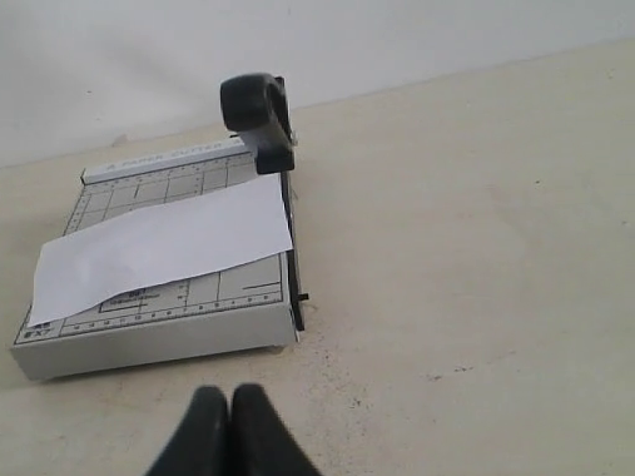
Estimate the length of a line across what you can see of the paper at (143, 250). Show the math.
Real size ≈ 18.3 cm
Opposite edges: (34, 283), (283, 208)
Size in pixels = √((283 - 34)² + (283 - 208)²) = 260 px
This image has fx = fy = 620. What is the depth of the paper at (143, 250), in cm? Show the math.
Distance from the camera = focal length · real size / size in pixels = 620 · 18.3 / 260 = 43.6 cm
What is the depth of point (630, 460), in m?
0.273
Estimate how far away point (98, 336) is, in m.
0.378
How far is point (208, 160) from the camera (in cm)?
53.0
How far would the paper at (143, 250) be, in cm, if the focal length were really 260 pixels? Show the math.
Distance from the camera = focal length · real size / size in pixels = 260 · 18.3 / 260 = 18.3 cm
